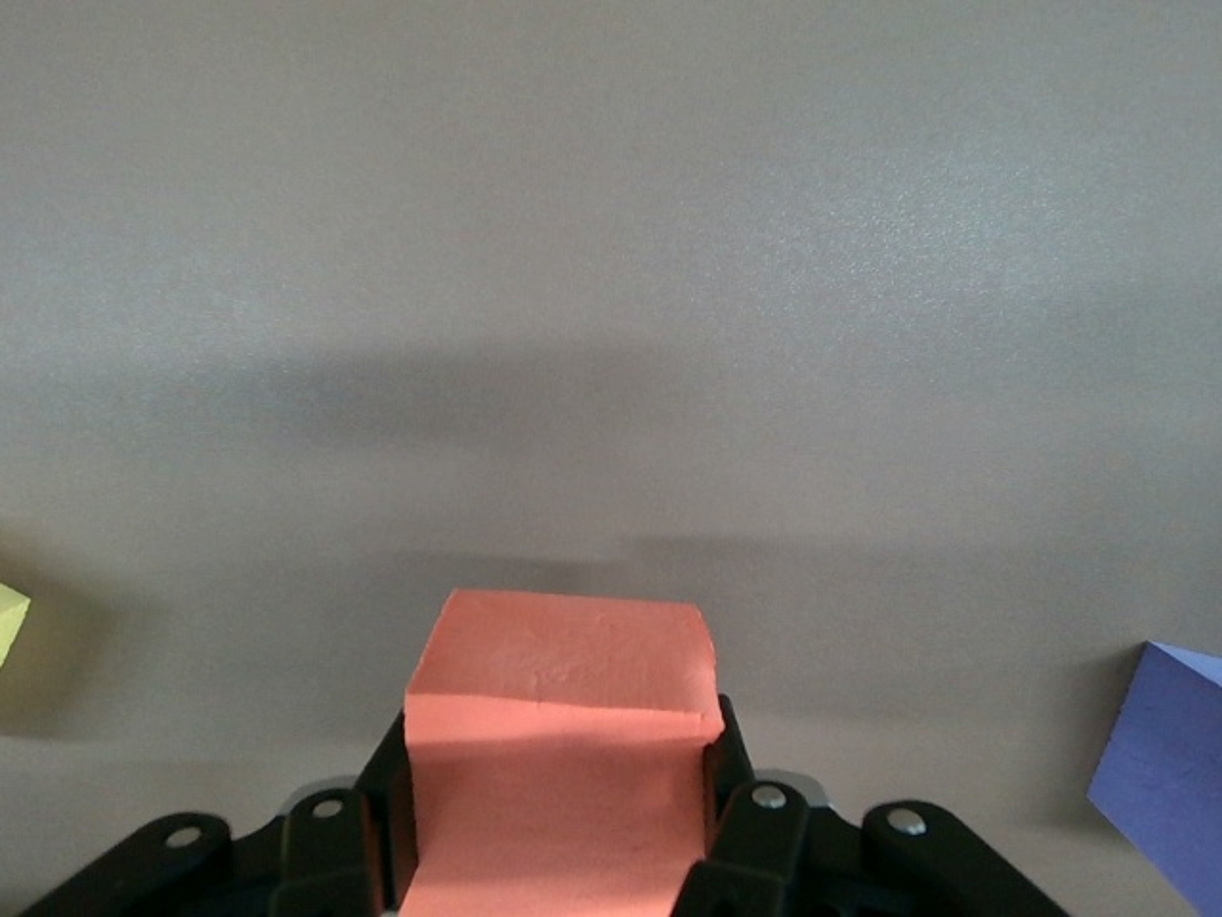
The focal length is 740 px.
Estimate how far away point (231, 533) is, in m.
0.250
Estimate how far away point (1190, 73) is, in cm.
21.2
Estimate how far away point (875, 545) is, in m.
0.241
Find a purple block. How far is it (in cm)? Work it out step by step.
Pixel: (1156, 784)
Edges: (1155, 644), (1155, 862)
Size in pixels = 862 - 644 = 218 px
Actual size ≈ 6.5 cm
Depth = focal length * actual size / size in pixels = 740 * 6.5 / 218 = 22.1 cm
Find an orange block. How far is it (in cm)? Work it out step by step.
Pixel: (562, 711)
Edges: (410, 753), (702, 758)
Size in pixels = sqrt((702 - 410)^2 + (758 - 753)^2) = 292 px
Actual size ≈ 5.2 cm
Depth = focal length * actual size / size in pixels = 740 * 5.2 / 292 = 13.2 cm
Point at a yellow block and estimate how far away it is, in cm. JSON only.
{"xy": [14, 602], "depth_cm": 25.2}
